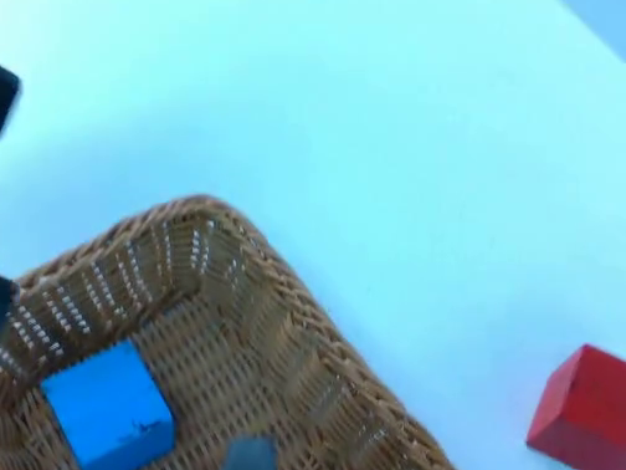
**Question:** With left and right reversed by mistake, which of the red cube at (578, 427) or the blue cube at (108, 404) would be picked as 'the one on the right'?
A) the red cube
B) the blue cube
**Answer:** B

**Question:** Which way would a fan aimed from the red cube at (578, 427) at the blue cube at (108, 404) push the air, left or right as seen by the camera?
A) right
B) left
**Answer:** B

